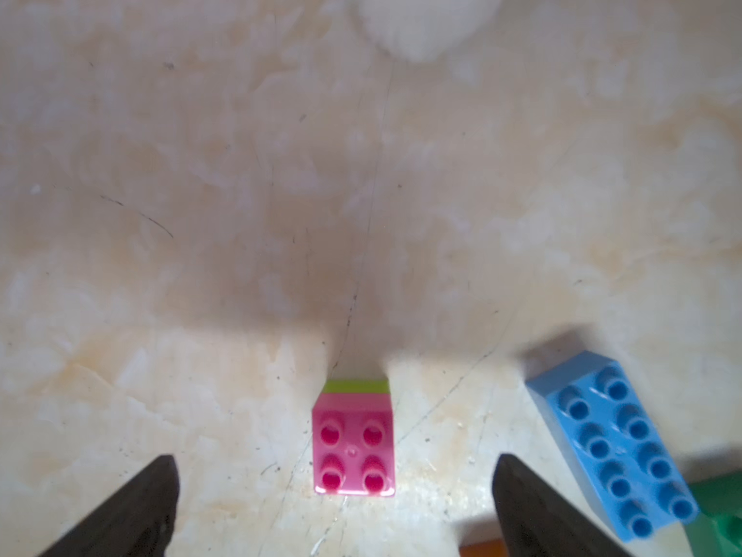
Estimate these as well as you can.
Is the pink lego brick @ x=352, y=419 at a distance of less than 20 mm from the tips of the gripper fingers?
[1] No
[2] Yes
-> [1] No
